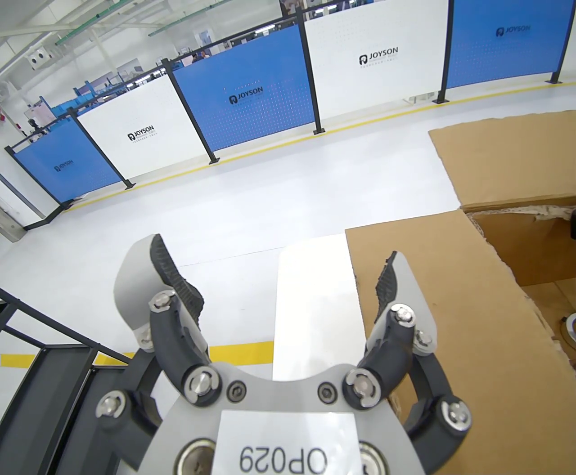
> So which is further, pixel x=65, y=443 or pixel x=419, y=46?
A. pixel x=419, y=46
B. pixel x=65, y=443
A. pixel x=419, y=46
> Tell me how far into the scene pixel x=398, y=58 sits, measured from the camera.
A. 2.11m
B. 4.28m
A. 2.11m
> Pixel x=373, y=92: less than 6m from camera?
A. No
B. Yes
B. Yes
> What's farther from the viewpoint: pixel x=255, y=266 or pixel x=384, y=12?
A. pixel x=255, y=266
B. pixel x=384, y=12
B. pixel x=384, y=12
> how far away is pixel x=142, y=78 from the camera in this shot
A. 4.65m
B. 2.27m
B. 2.27m
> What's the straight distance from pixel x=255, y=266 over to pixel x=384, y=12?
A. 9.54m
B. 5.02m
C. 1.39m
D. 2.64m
D. 2.64m
